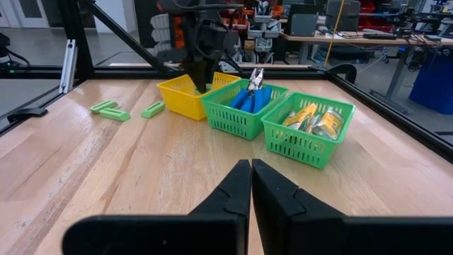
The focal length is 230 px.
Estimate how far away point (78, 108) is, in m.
0.489
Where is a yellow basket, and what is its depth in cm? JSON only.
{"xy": [182, 103], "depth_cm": 44.6}
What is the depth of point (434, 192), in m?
0.296
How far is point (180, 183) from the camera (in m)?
0.299
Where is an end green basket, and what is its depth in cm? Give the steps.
Position in the image: (302, 146)
Edges: (268, 112), (343, 139)
Span in the image = sqrt((343 - 268)^2 + (139 - 112)^2) = 80 px
Physical span ≈ 11.6 cm
Distance = focal length * physical span / span in the image = 230 * 11.6 / 80 = 33.4 cm
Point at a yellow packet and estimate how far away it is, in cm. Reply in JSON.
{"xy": [298, 121], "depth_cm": 34.7}
